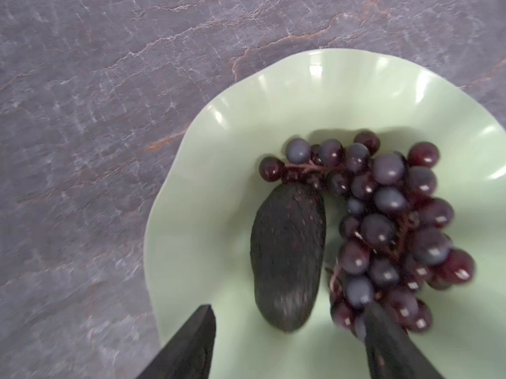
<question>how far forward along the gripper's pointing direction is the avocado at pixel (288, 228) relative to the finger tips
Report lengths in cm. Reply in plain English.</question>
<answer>The remaining forward travel before the fingers are even with the avocado at pixel (288, 228) is 5.6 cm.</answer>
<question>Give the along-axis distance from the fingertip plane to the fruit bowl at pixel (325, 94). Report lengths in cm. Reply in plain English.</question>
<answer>Depth-wise, along the approach, the fruit bowl at pixel (325, 94) lies in front of the fingers by 10.7 cm.</answer>
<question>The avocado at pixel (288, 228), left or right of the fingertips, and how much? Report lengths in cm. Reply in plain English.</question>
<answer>The left/right displacement of the avocado at pixel (288, 228) relative to the tool tip is 0.5 cm right.</answer>
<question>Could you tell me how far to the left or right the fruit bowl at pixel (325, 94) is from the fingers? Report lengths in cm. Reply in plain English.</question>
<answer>The arm's lateral step to align the jaws with the fruit bowl at pixel (325, 94) is 3.1 cm right.</answer>
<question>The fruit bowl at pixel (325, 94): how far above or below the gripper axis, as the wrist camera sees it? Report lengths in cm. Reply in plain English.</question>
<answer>In tool coordinates, the vertical delta from the gripper's pointing axis to the fruit bowl at pixel (325, 94) is 6.7 cm up.</answer>
